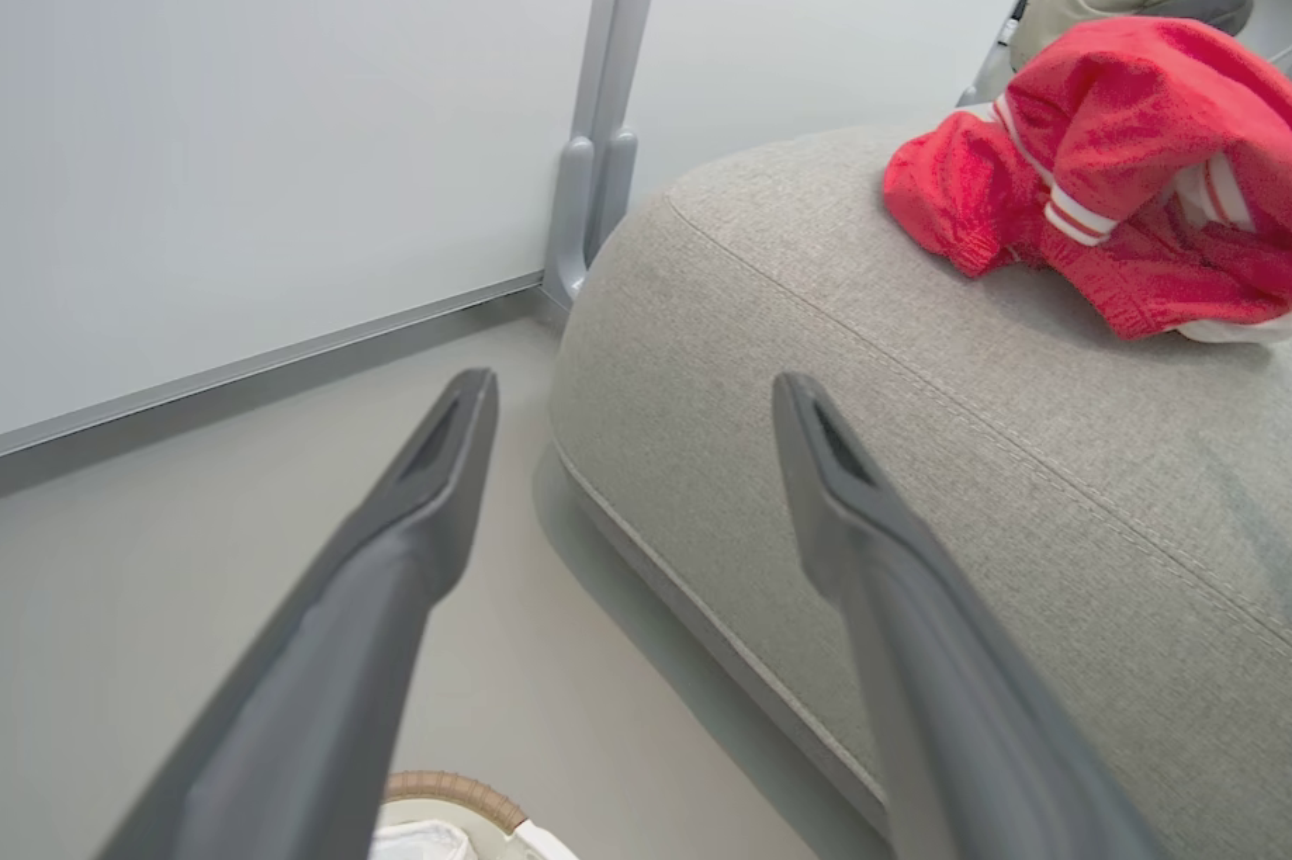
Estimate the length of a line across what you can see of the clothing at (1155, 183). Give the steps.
True span ≈ 13.2 cm
Opposite edges: (1102, 316), (1218, 30)
Span in pixels = √((1218 − 1102)² + (316 − 30)²) = 309 px
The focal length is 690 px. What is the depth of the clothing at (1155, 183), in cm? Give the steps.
Depth = focal length × true span / span in pixels = 690 × 13.2 / 309 = 29.5 cm
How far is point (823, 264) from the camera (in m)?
0.375
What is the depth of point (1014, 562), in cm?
29.9
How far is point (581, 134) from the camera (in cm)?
69.4
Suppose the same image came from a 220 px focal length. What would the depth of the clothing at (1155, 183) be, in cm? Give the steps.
Depth = focal length × true span / span in pixels = 220 × 13.2 / 309 = 9.4 cm
